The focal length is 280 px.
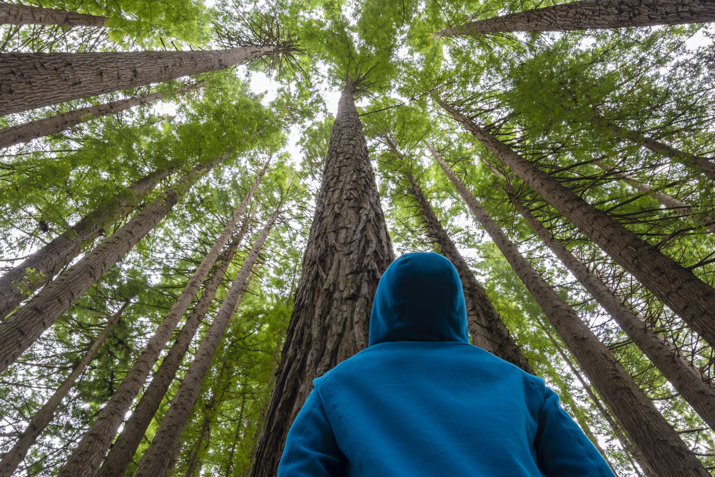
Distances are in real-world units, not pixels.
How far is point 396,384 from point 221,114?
810 centimetres

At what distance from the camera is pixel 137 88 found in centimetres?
832

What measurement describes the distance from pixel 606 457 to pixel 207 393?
15054 millimetres

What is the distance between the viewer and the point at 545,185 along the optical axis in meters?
4.86

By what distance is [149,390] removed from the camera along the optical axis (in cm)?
505

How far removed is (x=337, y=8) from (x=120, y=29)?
240 inches

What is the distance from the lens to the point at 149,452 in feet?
15.4

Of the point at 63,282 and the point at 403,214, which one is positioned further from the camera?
the point at 403,214

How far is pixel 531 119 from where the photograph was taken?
5.35 metres

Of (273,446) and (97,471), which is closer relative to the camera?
(273,446)

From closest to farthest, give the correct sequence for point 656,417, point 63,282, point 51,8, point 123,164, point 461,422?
point 461,422 → point 656,417 → point 63,282 → point 123,164 → point 51,8

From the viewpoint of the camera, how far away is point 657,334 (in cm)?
522

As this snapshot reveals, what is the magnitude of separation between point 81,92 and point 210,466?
14718 millimetres

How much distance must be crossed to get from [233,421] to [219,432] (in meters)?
1.78

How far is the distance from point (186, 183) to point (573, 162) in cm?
967

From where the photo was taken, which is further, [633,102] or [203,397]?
[203,397]

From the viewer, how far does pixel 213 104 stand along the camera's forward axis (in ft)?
29.1

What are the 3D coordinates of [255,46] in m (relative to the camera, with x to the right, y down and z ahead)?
(-3.46, -6.53, 9.55)

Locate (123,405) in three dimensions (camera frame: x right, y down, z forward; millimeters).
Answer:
(-3897, 2777, 4672)

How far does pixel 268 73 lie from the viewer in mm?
11023

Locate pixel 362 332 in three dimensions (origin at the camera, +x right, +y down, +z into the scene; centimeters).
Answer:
(3, 46, 138)

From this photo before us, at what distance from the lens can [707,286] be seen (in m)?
2.72

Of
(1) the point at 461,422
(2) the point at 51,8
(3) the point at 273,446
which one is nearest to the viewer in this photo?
(1) the point at 461,422
